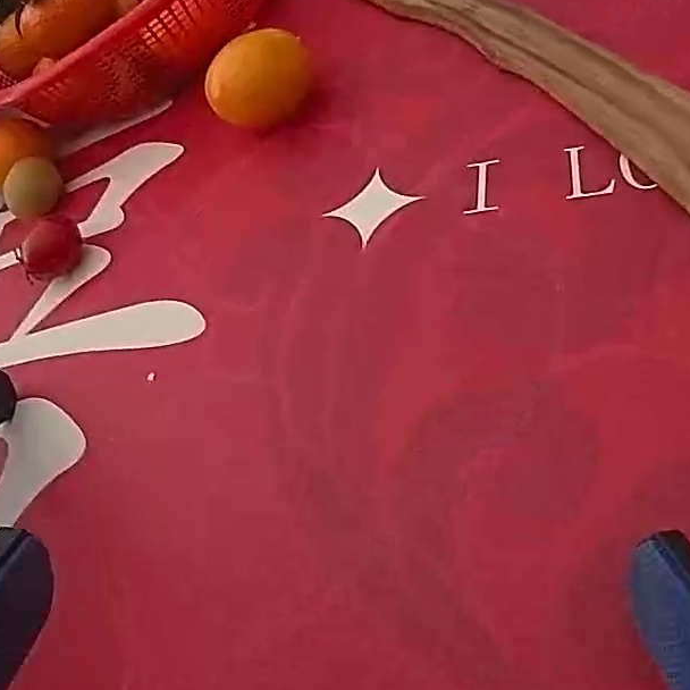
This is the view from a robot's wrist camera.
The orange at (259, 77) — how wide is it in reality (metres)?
~0.036m
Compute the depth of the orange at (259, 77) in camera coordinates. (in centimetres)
~21.4cm
